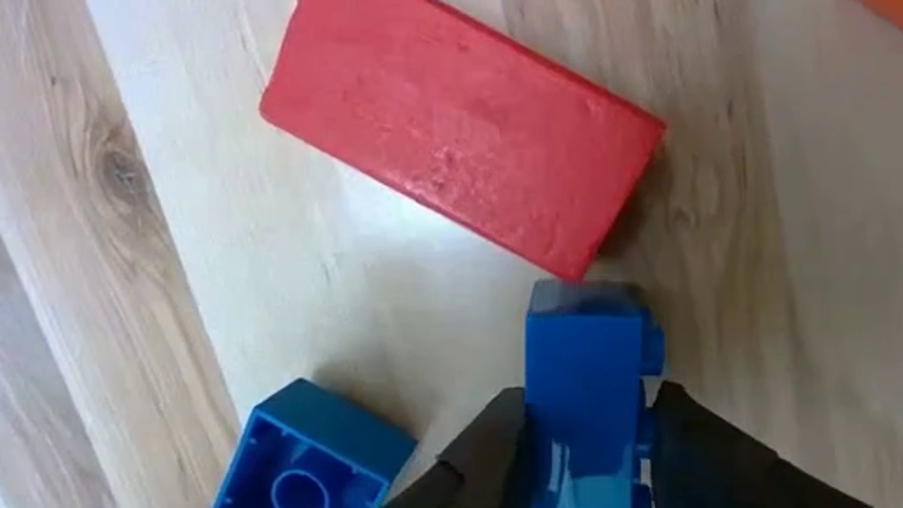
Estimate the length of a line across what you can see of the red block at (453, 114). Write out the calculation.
Physical size ≈ 5.9 cm
Endpoints: (289, 26), (624, 205)
Apparent size = √((624 - 289)² + (205 - 26)²) = 380 px
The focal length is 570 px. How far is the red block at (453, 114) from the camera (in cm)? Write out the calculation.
Depth = focal length · physical size / apparent size = 570 · 5.9 / 380 = 8.8 cm
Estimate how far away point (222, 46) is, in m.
0.118
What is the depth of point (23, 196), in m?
0.130
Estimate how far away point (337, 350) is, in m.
0.131
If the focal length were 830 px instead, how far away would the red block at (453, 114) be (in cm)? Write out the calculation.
Depth = focal length · physical size / apparent size = 830 · 5.9 / 380 = 12.9 cm
